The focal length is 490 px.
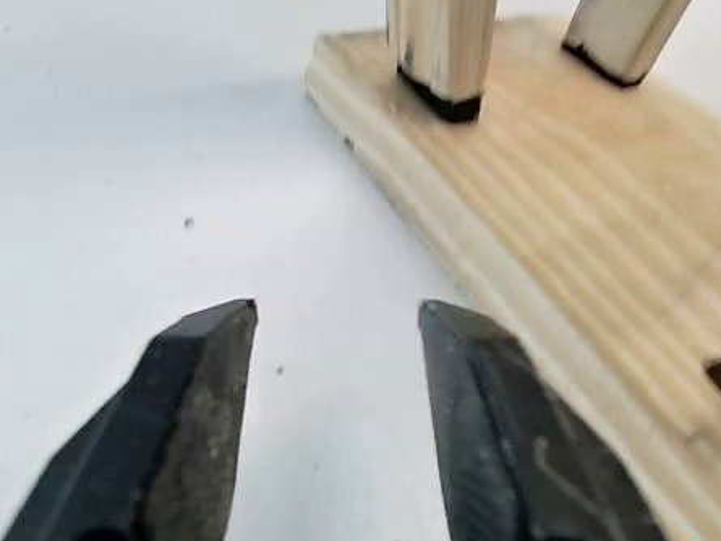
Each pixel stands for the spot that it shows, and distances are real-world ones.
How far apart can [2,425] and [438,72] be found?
15.9 cm

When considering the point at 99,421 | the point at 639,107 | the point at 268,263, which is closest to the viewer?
the point at 99,421

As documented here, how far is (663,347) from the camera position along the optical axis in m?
0.129

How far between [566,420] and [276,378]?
0.262 ft

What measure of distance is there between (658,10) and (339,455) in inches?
7.79

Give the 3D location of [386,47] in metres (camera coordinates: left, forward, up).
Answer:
(-0.010, 0.197, 0.089)

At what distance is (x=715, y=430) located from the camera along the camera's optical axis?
11.7 cm

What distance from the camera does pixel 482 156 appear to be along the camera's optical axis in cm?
16.4

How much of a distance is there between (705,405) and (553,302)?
3.9 cm

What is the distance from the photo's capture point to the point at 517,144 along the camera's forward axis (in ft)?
0.564

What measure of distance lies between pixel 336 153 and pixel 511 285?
3.40 inches

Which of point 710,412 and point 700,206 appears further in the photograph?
point 700,206

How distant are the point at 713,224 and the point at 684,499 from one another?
0.092 meters

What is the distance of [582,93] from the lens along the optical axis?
20.3 cm

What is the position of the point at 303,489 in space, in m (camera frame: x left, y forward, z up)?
(0.013, 0.113, -0.051)

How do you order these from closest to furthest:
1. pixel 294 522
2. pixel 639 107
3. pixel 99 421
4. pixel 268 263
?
1. pixel 99 421
2. pixel 294 522
3. pixel 268 263
4. pixel 639 107

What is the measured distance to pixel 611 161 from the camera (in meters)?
0.176

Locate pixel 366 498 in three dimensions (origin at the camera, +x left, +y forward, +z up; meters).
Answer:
(-0.001, 0.115, -0.053)

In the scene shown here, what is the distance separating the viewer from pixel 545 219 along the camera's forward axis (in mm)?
151

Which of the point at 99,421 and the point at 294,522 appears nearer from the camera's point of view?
the point at 99,421

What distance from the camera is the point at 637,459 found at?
0.121 metres

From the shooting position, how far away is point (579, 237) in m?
0.148

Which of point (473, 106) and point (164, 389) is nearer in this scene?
point (164, 389)
